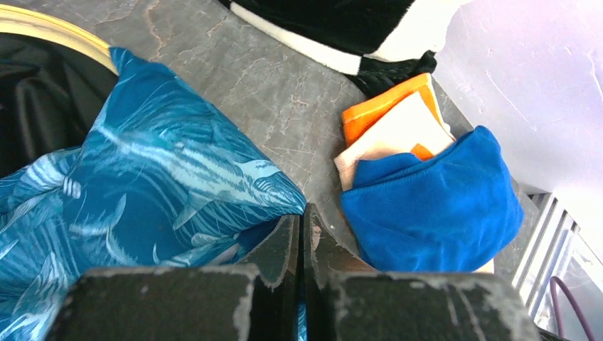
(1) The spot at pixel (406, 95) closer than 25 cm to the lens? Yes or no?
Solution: No
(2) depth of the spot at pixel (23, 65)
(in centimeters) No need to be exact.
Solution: 20 cm
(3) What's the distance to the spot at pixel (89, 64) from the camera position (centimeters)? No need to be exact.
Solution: 20 cm
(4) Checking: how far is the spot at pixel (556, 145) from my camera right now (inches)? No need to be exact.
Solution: 18 in
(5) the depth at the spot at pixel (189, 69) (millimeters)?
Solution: 317 mm
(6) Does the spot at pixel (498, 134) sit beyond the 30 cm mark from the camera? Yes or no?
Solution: Yes
